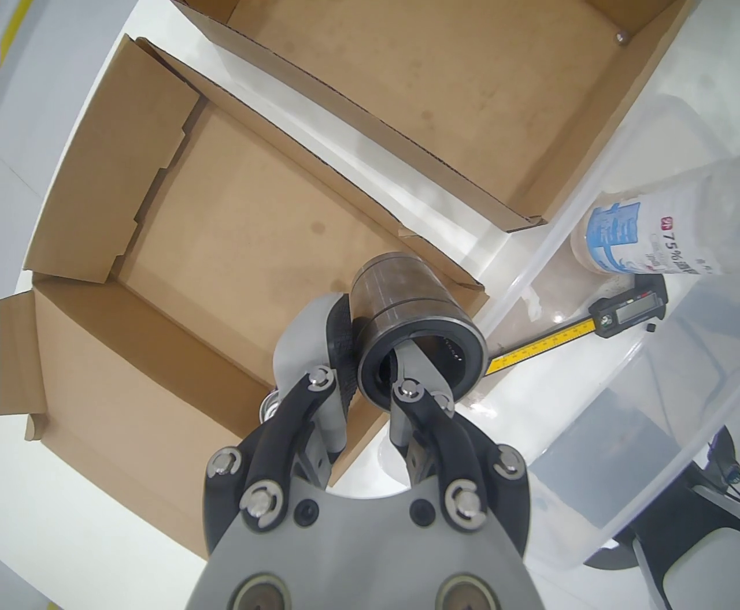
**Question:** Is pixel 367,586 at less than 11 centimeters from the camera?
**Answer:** yes

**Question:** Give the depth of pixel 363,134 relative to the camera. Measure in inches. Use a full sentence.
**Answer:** The distance between the lens and pixel 363,134 is 9.2 inches.

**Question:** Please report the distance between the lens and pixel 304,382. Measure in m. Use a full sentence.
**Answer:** The camera is separated from pixel 304,382 by 0.094 meters.

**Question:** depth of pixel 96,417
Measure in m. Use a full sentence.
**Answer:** Along the camera's viewing axis, pixel 96,417 is 0.278 meters out.

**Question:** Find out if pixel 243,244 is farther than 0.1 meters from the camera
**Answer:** yes

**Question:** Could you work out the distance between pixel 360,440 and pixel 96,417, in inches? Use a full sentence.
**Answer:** The estimated distance from pixel 96,417 to pixel 360,440 is 11.4 inches.

